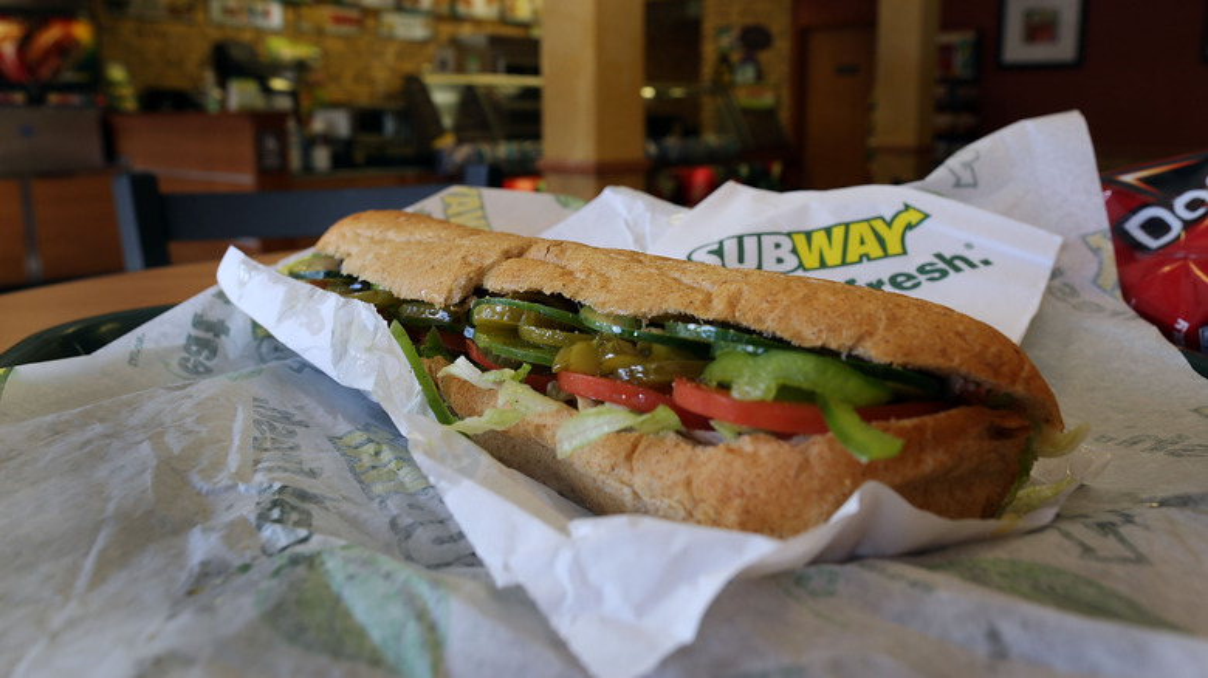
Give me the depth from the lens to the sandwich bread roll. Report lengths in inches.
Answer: 16.8 inches.
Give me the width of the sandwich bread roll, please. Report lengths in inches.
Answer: 3.2 inches.
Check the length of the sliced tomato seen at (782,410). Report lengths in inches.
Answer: 3.3 inches.
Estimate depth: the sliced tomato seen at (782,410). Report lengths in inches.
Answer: 15.6 inches.
